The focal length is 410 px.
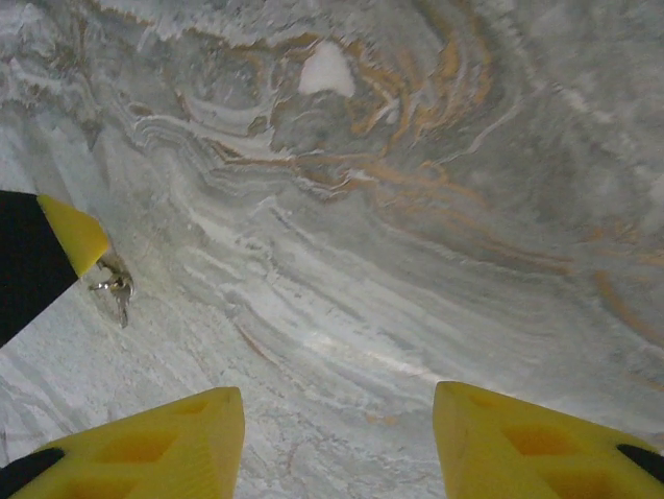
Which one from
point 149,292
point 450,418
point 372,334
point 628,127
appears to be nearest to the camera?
point 450,418

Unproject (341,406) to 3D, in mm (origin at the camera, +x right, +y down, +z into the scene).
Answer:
(4, 62, 160)

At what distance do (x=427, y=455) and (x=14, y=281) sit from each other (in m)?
0.154

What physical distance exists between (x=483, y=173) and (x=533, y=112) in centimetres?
2.1

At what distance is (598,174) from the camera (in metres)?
0.108

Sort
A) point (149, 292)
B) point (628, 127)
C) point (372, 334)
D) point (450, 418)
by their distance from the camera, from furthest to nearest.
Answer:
point (149, 292) > point (372, 334) > point (628, 127) > point (450, 418)

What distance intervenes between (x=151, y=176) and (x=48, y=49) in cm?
9.2

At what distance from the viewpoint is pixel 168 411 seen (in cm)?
7.8

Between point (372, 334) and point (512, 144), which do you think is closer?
point (512, 144)

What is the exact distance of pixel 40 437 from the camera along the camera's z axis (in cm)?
27.7

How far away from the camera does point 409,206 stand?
134 millimetres

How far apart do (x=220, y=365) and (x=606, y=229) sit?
0.159 m

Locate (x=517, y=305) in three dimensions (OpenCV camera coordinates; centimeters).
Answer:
(5.7, 1.7, 12.4)

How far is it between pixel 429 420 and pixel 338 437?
1.61 inches

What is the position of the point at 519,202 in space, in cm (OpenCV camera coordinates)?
(5.5, -1.4, 11.9)

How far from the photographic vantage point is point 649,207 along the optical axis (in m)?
0.104

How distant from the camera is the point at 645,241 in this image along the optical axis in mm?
106

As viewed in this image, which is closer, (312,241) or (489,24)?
(489,24)

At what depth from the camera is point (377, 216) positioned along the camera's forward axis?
140 mm

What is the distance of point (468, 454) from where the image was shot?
0.236 feet

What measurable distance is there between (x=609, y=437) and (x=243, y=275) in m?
0.136

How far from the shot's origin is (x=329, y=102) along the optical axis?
0.462 ft

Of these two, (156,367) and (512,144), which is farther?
(156,367)
